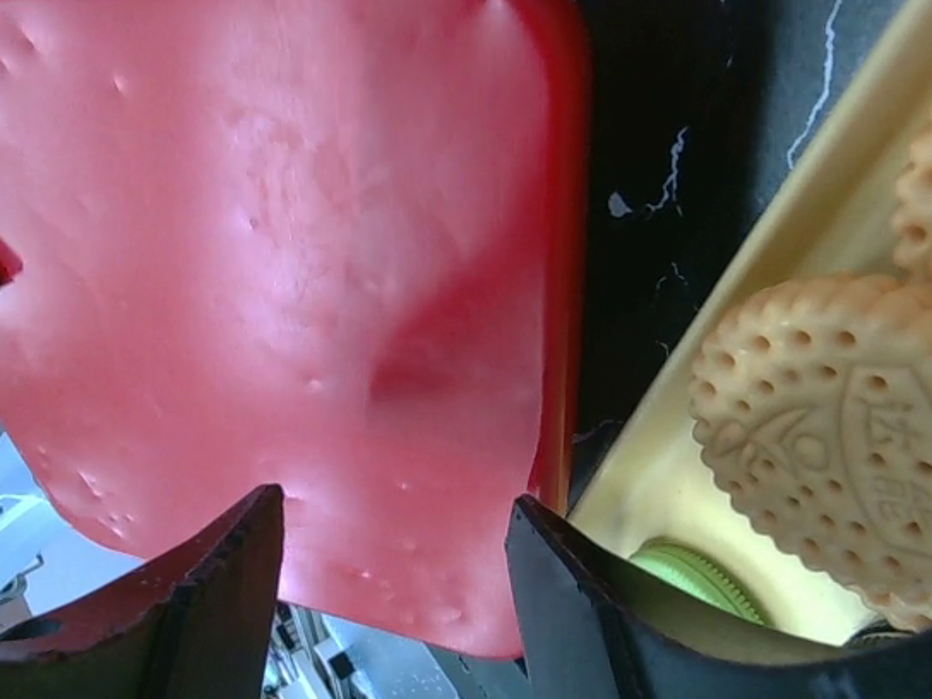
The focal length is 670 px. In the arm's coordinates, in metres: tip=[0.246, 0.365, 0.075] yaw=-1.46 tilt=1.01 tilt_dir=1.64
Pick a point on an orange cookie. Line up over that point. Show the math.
Orange cookie: pixel (814, 386)
Spot straight below the gripper: (444, 470)
Error right in the image: about 0.051 m
Error up in the image: about 0.059 m
Image right, in the arm's axes = (cos(yaw), sin(yaw)) = (cos(-1.46), sin(-1.46)) = (0.111, -0.994)
Image up, in the arm's axes = (-sin(yaw), cos(yaw)) = (0.994, 0.111)
Move = error right * image right + error up * image up = 0.051 * (0.111, -0.994) + 0.059 * (0.994, 0.111) = (0.064, -0.044) m
New position = tip + move = (0.246, 0.365) + (0.064, -0.044) = (0.310, 0.321) m
Distance to move = sqrt(0.064^2 + (-0.044)^2) = 0.078 m
Lined up before the move (within 0.02 m)? 0.078 >= 0.02, so no
